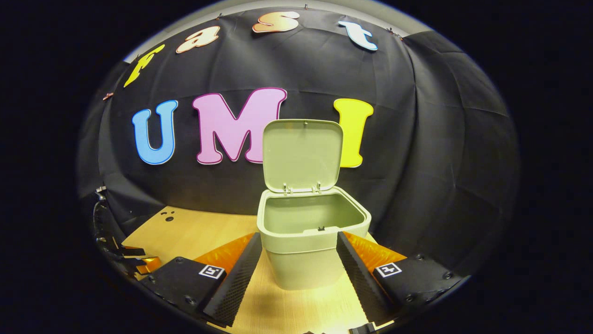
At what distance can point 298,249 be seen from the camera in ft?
0.66

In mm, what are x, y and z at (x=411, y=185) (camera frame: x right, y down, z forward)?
(569, 98, 574)

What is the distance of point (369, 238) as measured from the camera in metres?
0.51

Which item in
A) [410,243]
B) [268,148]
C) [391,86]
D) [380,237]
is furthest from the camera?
[380,237]

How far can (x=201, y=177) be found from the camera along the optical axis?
54.9 cm

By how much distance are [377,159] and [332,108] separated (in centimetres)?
32.0

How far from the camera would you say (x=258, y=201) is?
64.5 cm

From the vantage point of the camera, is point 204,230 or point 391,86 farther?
point 204,230

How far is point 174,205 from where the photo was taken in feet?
2.08

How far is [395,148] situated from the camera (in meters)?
0.58

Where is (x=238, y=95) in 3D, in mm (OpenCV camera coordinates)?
(-200, -280, 436)

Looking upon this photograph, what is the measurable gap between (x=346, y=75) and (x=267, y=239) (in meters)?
0.62

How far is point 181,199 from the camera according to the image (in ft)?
2.00

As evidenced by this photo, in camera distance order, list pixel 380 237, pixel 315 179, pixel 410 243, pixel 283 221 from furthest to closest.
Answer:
pixel 380 237
pixel 410 243
pixel 283 221
pixel 315 179

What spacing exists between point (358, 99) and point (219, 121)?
1.688 feet

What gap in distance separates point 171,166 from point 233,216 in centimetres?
42.1

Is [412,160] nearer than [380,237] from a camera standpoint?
Yes

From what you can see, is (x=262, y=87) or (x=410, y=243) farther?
(x=410, y=243)

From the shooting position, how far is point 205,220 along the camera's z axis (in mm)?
611

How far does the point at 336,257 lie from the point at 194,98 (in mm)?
684

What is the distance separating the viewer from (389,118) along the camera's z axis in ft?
1.71

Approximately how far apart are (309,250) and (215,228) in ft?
1.83

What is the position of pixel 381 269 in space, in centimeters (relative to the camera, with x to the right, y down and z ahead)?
(5.1, 6.9, 5.9)
